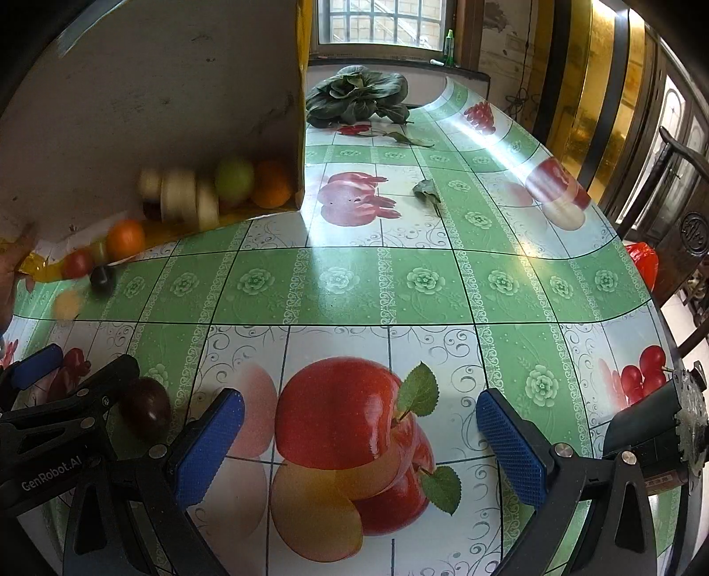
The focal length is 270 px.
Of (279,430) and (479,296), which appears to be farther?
(479,296)

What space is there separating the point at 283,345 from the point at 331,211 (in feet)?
0.376

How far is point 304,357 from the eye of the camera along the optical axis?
12.6 cm

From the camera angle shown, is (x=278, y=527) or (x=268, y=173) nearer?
(x=278, y=527)

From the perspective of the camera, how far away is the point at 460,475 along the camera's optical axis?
3.65 inches

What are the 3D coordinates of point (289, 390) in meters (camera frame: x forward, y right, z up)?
(0.116, -0.030, -0.034)

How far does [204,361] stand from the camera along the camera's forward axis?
0.123 meters

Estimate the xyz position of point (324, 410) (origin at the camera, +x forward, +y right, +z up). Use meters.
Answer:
(0.111, -0.014, -0.041)

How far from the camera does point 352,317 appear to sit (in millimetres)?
139

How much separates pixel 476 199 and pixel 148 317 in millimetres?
272

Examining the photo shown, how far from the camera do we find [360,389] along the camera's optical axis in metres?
0.117

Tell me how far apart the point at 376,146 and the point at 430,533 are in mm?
350

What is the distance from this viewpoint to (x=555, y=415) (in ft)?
0.338

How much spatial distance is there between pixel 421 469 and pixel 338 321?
0.265 ft

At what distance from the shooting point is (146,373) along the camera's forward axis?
117 mm

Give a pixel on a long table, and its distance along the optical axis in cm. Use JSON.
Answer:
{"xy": [399, 275], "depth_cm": 15.6}

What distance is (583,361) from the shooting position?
0.119m

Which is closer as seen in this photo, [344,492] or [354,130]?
[344,492]
